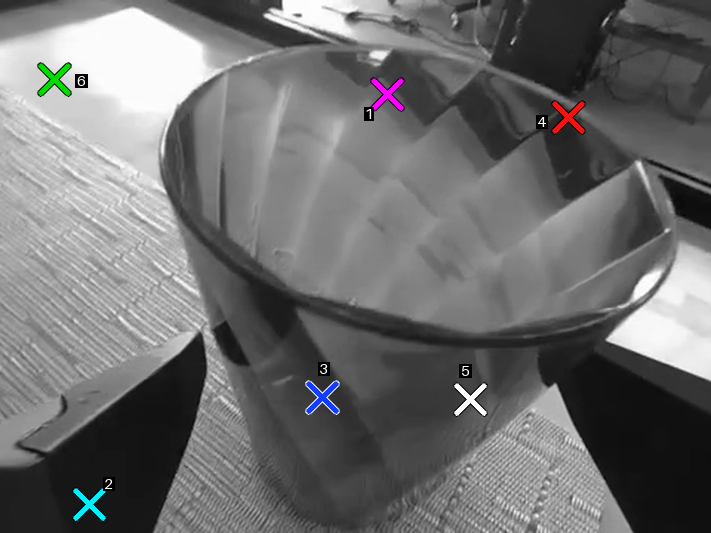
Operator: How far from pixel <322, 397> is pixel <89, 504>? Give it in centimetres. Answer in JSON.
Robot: {"estimate_cm": 3.6}
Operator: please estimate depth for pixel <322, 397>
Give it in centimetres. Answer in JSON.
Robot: {"estimate_cm": 7.8}
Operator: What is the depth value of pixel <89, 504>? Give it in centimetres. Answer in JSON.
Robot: {"estimate_cm": 6.4}
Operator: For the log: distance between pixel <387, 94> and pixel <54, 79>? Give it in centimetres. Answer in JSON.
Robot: {"estimate_cm": 33.1}
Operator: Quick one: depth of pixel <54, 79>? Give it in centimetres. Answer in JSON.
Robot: {"estimate_cm": 34.4}
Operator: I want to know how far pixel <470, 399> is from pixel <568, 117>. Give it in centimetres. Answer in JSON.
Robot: {"estimate_cm": 7.1}
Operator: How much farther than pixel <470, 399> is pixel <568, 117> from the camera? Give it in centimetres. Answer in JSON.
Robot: {"estimate_cm": 3.6}
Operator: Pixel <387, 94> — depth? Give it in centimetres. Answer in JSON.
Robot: {"estimate_cm": 12.6}
